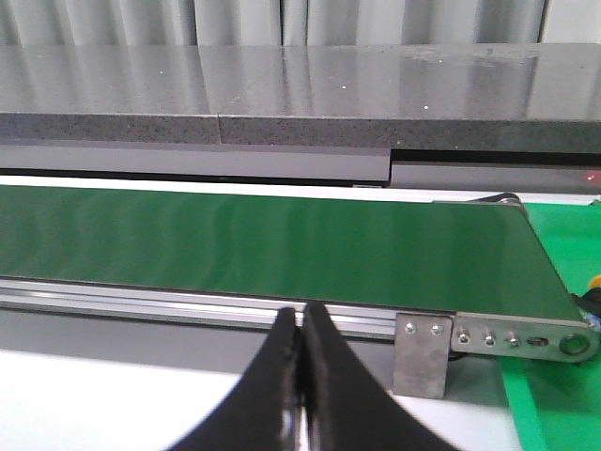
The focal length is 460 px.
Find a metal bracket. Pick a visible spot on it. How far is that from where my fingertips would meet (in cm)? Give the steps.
Where the fingertips would meet: pixel (309, 341), depth ≈ 11.7 cm
Metal bracket: pixel (423, 337), depth ≈ 29.4 cm
Ahead = object depth - fingertip depth = 29.4 - 11.7 = 17.7 cm
Right of the fingertips ≈ 7.6 cm
Down from the fingertips ≈ 4.6 cm
Straight-line distance = √(ahead² + right² + down²) = √(17.7² + 7.6² + 4.6²) = 19.8 cm
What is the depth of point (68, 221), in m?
0.407
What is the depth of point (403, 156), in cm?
62.3
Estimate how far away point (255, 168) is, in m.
0.644
